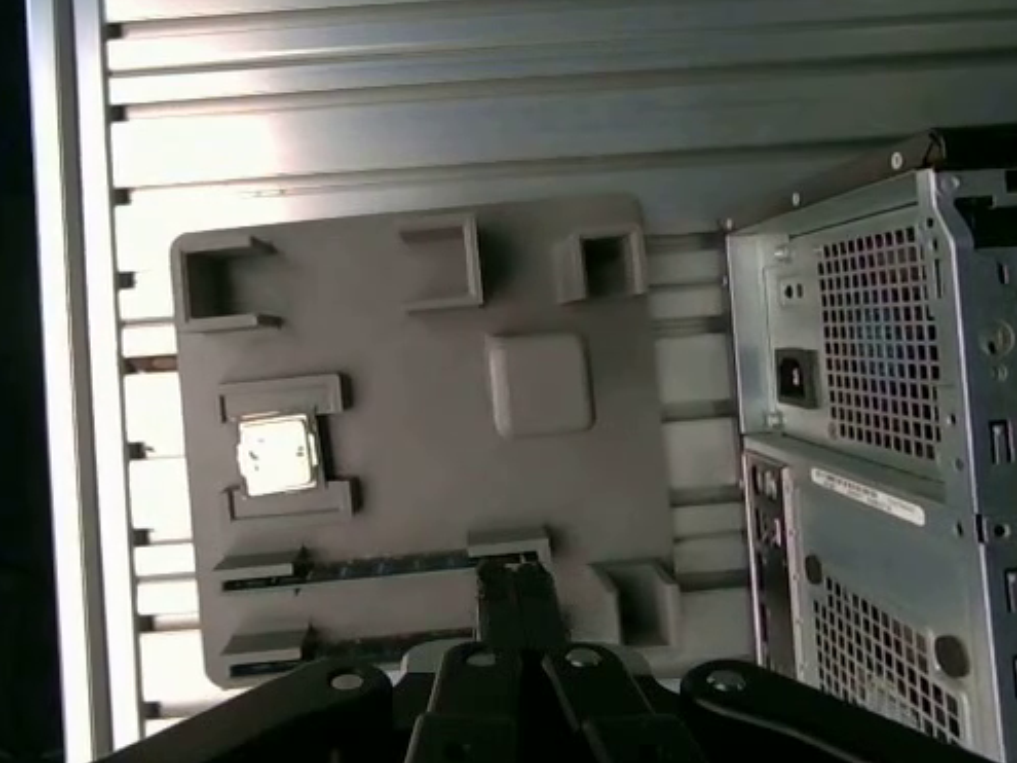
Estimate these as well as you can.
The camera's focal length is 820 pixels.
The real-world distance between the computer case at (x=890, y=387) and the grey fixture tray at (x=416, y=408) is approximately 194mm.
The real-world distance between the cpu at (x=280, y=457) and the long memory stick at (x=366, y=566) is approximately 62mm.
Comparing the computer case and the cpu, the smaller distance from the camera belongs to the computer case.
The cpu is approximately 37mm in width.
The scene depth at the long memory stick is 363mm.
